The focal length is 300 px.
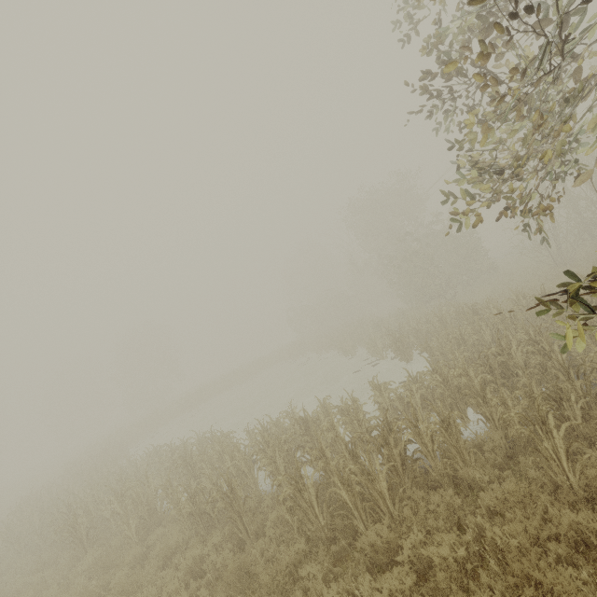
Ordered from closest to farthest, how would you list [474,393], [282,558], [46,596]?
[282,558]
[474,393]
[46,596]

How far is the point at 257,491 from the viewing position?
894cm

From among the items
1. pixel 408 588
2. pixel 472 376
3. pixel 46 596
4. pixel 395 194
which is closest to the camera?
pixel 408 588

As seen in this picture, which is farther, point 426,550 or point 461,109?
point 461,109

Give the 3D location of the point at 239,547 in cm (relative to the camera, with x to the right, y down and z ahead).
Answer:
(-149, 626, 752)

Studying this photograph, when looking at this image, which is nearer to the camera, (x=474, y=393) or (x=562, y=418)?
(x=562, y=418)

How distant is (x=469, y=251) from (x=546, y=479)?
74.9 ft

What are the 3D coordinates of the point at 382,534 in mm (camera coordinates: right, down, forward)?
(1502, 4208, 5312)

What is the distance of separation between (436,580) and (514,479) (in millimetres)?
2218

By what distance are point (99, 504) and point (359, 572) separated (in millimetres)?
12709

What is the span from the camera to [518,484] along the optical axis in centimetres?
535

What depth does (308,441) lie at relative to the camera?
950 cm

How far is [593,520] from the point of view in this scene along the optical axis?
159 inches

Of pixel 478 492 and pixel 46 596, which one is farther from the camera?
pixel 46 596

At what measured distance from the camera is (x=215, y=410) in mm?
28812

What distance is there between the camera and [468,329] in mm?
11164

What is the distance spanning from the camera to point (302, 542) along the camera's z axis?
6.01 m

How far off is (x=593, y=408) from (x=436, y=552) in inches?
159

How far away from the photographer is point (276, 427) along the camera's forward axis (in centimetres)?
1191

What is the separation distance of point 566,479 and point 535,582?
1.82 meters

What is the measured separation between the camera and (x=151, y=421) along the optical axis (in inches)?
1251
